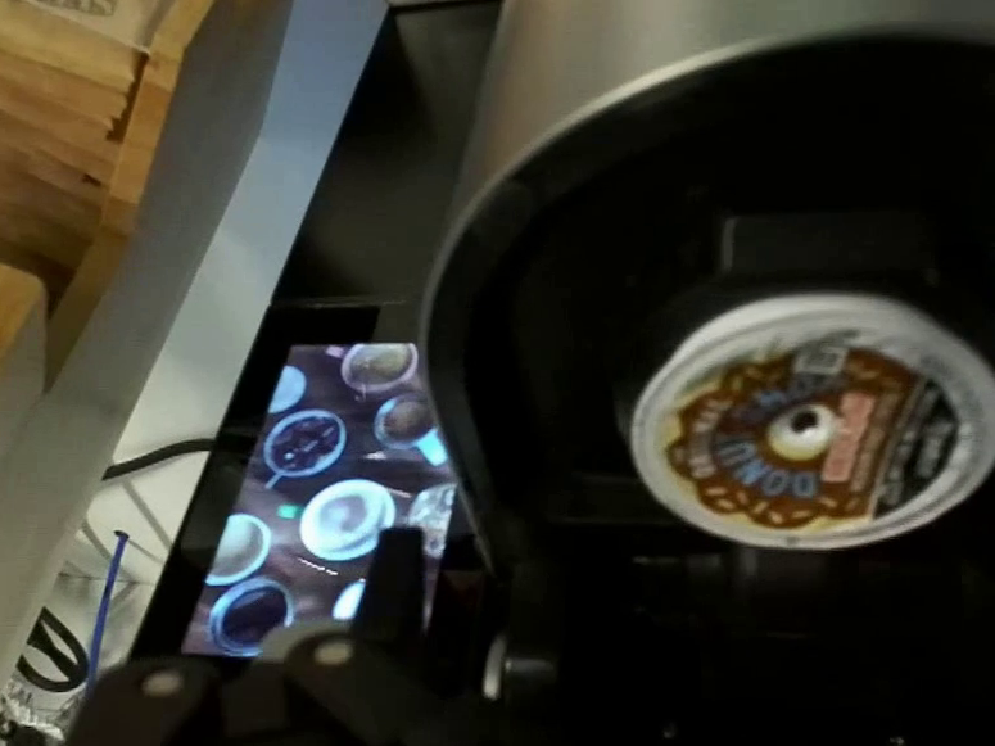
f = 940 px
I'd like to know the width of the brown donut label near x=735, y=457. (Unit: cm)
I'd say 3.9 centimeters.
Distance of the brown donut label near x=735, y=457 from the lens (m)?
The brown donut label near x=735, y=457 sits about 0.141 meters away.
